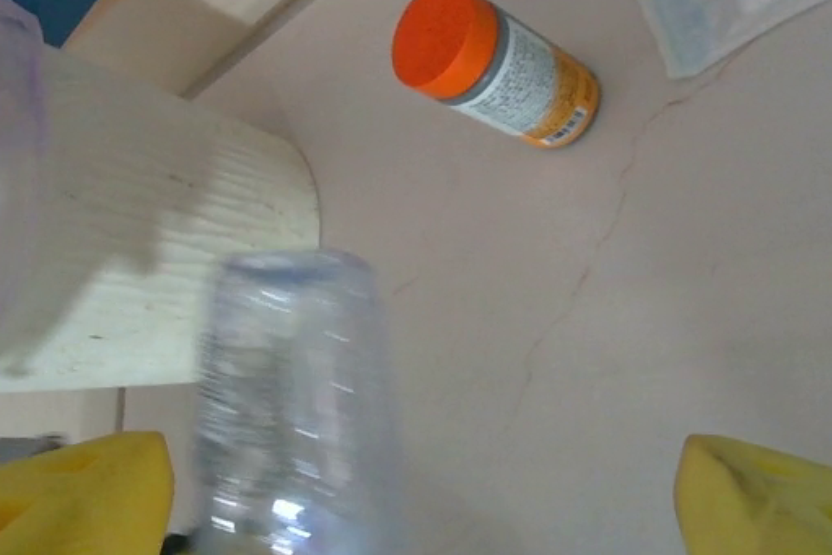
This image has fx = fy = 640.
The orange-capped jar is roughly 4.7 centimeters across.
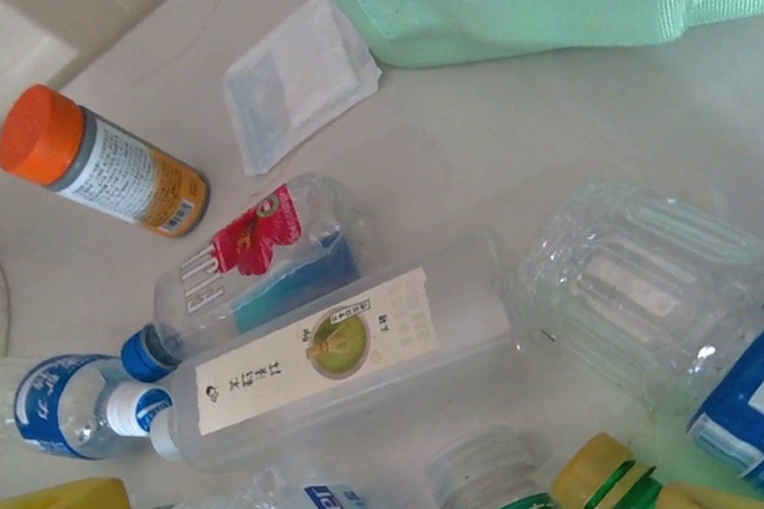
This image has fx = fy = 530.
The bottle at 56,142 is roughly 4.9 centimeters across.
